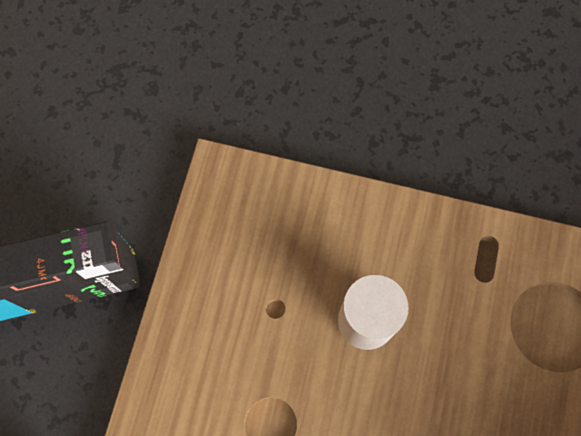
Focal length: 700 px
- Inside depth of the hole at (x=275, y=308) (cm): 0.5
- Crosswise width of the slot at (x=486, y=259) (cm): 0.9
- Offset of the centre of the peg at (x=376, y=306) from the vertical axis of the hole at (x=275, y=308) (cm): 4.1
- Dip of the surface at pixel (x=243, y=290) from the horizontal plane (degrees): 0
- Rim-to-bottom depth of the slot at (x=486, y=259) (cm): 0.9
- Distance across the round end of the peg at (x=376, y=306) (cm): 2.5
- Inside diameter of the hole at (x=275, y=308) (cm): 0.9
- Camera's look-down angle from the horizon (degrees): 73
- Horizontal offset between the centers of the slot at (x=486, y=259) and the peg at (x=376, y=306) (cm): 6.2
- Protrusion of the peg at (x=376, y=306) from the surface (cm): 3.6
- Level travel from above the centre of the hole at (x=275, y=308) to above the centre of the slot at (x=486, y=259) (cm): 9.8
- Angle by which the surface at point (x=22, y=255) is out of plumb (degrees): 90
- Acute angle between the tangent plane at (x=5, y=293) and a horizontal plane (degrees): 90
